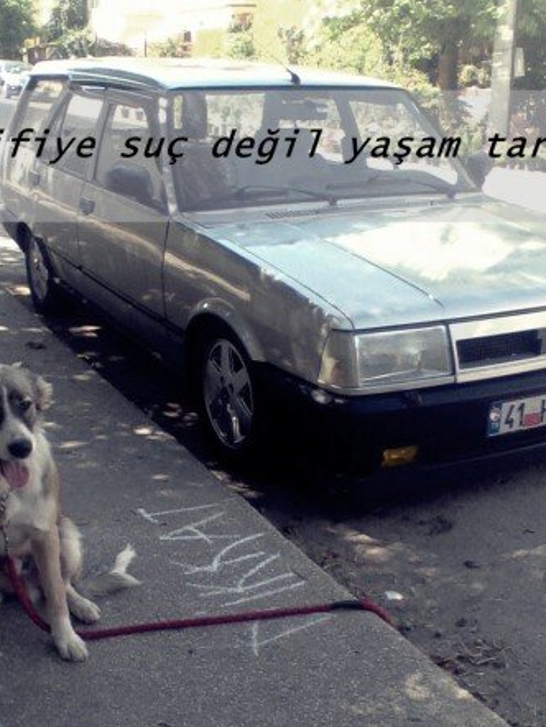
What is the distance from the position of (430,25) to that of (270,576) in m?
19.0

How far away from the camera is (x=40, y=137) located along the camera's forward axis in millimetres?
7280

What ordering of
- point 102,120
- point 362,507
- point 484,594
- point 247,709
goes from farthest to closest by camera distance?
point 102,120 > point 362,507 > point 484,594 > point 247,709

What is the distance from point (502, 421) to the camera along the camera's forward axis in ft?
13.9

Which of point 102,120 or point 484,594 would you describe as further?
point 102,120

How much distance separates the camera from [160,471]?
4830mm

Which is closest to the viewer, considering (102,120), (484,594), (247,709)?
(247,709)

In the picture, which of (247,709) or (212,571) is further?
(212,571)

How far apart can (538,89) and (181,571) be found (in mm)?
20176

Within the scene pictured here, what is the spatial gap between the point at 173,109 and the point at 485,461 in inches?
109

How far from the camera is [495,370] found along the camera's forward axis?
4.18 meters

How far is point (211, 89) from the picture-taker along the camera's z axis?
555 centimetres

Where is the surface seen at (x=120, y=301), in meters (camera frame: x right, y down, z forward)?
(-0.97, -0.39, 5.81)

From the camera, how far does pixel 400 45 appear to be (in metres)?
20.9

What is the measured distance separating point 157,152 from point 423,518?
263 centimetres

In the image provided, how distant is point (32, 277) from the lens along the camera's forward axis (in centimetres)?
772

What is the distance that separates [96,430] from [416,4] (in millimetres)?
16914

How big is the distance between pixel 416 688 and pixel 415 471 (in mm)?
1254

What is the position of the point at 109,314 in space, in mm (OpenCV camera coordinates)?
(-1087, -321, 6079)

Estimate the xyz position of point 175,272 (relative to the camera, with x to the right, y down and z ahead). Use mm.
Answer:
(-542, -503, 5085)

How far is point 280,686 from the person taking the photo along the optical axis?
311 cm

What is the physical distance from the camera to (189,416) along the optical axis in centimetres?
582

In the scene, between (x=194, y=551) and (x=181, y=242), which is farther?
(x=181, y=242)
